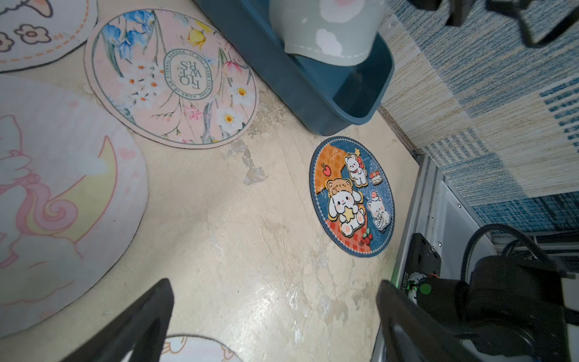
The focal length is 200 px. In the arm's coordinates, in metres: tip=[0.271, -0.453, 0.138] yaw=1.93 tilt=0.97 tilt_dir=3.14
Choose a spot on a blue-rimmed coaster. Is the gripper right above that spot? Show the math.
Blue-rimmed coaster: pixel (352, 200)
Where the gripper would land: (223, 280)
Offset right in the picture ~ 0.184 m
Offset up in the picture ~ 0.098 m
Picture right, in the arm's axes = (cos(yaw), sin(yaw)) = (cos(1.93), sin(1.93)) = (-0.352, 0.936)
Picture up, in the arm's axes = (-sin(yaw), cos(yaw)) = (-0.936, -0.352)
Move = offset right * picture right + offset up * picture up = 0.184 * (-0.352, 0.936) + 0.098 * (-0.936, -0.352) = (-0.156, 0.138) m
Target = tip + move = (0.271, -0.453) + (-0.156, 0.138) = (0.115, -0.315) m
Distance to move = sqrt((-0.156)**2 + 0.138**2) = 0.208 m
Lined up (within 0.02 m)? 0.208 >= 0.02, so no
